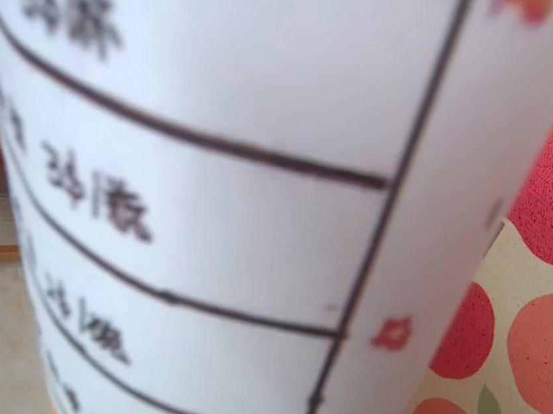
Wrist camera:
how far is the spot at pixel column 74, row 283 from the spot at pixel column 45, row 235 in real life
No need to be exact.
7 mm
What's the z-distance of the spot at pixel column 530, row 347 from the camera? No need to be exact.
494 mm
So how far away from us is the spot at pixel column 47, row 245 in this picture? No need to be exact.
61 mm
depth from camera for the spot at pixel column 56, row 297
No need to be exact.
64 mm
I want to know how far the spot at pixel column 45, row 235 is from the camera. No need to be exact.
61 mm
